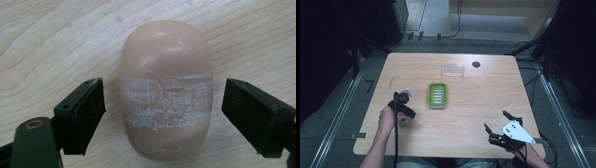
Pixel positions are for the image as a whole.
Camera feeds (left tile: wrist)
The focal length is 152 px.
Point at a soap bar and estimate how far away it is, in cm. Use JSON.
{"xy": [166, 91], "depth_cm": 7.4}
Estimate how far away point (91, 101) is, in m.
0.076
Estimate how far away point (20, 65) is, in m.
0.110
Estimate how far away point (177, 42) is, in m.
0.072
